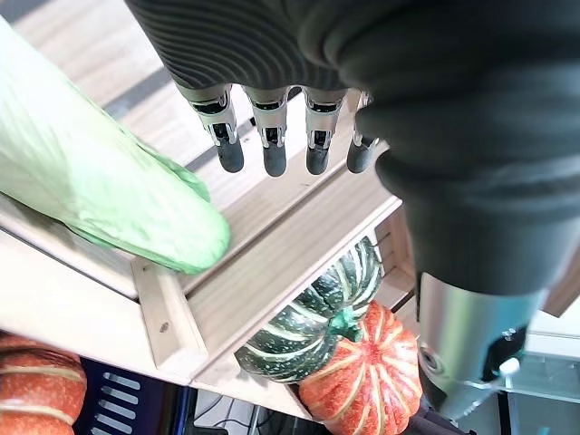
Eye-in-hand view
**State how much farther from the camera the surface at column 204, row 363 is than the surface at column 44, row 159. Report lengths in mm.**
73 mm

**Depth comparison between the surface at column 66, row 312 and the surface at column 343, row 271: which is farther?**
the surface at column 343, row 271

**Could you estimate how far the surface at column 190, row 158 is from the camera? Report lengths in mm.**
264 mm

